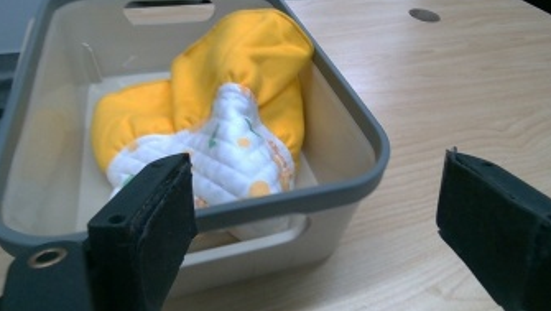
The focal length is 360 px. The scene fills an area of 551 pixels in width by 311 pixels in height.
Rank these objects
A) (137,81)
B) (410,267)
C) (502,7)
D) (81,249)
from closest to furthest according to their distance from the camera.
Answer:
(81,249) → (410,267) → (137,81) → (502,7)

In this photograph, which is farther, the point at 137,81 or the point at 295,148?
the point at 137,81

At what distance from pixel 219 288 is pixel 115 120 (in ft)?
0.457

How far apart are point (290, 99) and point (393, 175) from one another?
112 mm

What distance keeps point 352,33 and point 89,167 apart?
37.0cm

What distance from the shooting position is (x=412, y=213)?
27.4cm

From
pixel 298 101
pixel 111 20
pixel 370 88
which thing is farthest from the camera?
pixel 370 88

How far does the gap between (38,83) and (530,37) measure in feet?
2.065

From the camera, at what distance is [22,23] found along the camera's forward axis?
1.258m

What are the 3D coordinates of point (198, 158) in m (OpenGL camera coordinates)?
(-0.047, -0.002, -0.217)

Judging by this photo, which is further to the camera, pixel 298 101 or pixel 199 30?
pixel 199 30

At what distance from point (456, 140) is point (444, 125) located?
2.2cm

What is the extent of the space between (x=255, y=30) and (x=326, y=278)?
17.1 centimetres

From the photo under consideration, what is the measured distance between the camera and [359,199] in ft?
0.585

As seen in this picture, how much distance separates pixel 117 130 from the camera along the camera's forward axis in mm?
252

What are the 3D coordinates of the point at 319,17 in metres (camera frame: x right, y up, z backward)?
(0.065, 0.200, -0.516)

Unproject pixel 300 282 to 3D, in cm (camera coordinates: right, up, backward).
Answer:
(1.6, -8.1, -22.8)

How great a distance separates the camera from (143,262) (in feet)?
0.225

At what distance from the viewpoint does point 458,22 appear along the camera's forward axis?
545 millimetres

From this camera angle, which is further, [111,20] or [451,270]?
[111,20]

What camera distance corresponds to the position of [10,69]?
4.415ft

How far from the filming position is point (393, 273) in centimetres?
23.7

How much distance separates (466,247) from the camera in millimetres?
88
